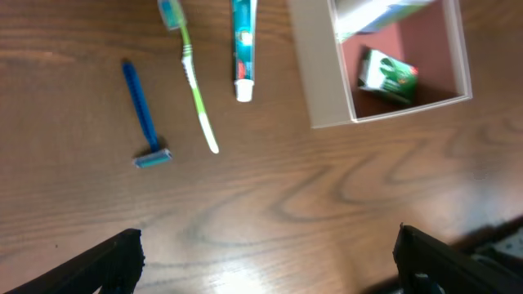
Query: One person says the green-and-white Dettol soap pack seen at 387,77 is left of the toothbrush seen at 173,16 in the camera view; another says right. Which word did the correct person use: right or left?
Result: Right
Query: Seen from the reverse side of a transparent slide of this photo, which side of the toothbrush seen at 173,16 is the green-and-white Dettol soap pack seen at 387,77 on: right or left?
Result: Left
